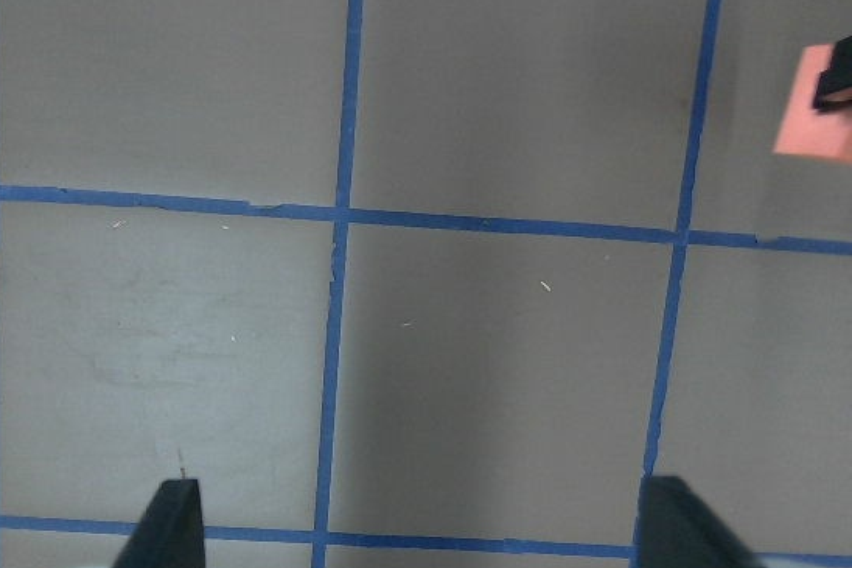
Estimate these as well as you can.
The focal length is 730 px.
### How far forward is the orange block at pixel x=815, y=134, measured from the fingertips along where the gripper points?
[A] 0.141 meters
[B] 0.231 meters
[B]

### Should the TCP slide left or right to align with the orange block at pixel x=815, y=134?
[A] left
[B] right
[B]

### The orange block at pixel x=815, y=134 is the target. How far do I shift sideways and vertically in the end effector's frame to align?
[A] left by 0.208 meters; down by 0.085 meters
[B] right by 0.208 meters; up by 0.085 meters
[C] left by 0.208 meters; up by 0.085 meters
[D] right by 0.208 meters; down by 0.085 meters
[B]

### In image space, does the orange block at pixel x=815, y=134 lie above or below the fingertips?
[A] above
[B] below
[A]

